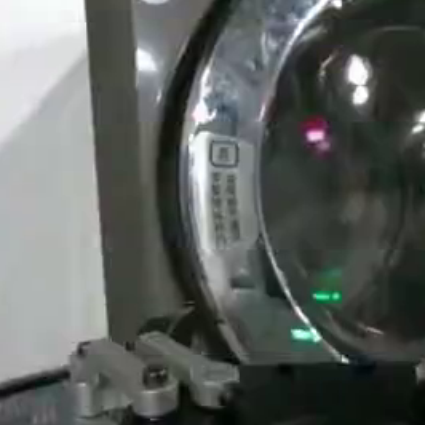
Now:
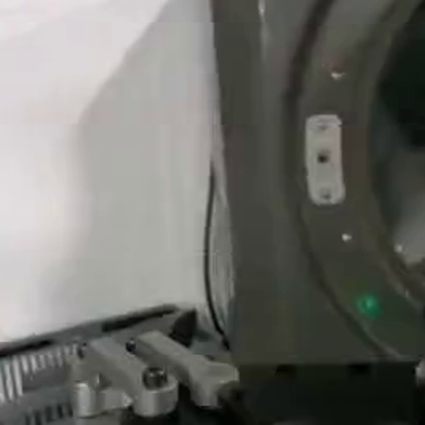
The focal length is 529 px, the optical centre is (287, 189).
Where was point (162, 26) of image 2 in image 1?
[75, 79]
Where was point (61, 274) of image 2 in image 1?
out of view
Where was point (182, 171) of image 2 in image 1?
[92, 225]
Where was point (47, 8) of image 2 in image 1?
out of view
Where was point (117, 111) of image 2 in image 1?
[24, 162]
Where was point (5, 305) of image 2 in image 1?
out of view
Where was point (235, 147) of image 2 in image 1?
[110, 179]
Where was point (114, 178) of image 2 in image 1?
[17, 231]
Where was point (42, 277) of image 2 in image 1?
out of view
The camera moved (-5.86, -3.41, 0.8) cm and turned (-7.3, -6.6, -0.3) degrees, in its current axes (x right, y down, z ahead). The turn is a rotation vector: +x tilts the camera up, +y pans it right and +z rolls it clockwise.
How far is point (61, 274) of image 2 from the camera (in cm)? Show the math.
In image 1: out of view, so can't triangulate
Depth by eye: about 116.1 cm
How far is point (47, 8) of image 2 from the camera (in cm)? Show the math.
In image 1: out of view, so can't triangulate
Depth by eye: about 113.2 cm
